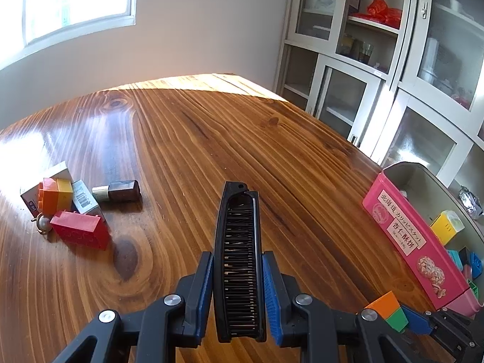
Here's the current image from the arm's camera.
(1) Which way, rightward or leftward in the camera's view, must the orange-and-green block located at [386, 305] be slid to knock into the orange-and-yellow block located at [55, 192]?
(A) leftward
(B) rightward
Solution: A
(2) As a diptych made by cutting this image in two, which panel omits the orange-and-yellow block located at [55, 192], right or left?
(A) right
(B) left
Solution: A
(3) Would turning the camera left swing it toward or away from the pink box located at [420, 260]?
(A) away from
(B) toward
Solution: A
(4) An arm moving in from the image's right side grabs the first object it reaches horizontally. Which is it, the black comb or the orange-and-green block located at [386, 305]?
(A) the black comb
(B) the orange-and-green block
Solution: B
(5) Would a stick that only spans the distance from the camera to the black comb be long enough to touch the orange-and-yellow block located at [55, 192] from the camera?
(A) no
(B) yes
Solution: A
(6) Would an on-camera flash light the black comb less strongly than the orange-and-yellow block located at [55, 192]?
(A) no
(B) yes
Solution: A
